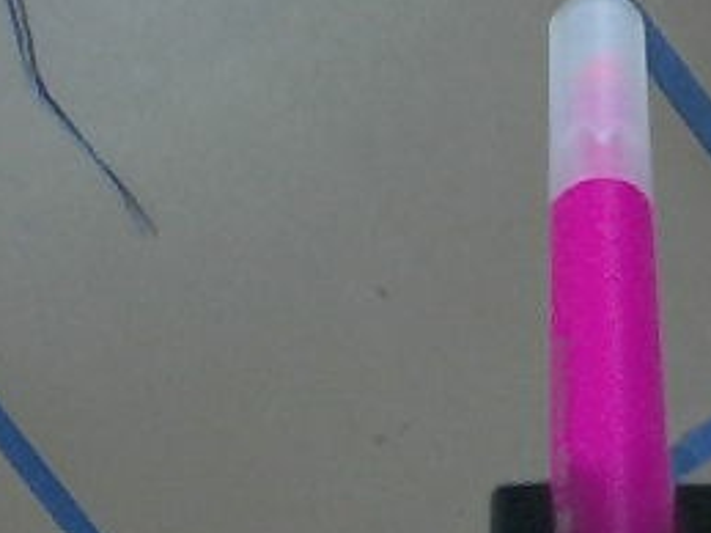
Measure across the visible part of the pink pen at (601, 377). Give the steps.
Physical span ≈ 1.5 cm
Edge pixels: (552, 380), (661, 374)
Span in pixels = √((661 − 552)² + (380 − 374)²) = 109 px
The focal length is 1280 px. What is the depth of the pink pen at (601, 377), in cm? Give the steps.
Distance = focal length × physical span ÷ span in pixels = 1280 × 1.5 ÷ 109 = 17.6 cm
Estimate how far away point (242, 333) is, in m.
0.397
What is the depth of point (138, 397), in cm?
40.5
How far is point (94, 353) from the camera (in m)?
0.404
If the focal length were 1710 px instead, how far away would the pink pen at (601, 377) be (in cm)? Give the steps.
Distance = focal length × physical span ÷ span in pixels = 1710 × 1.5 ÷ 109 = 23.5 cm
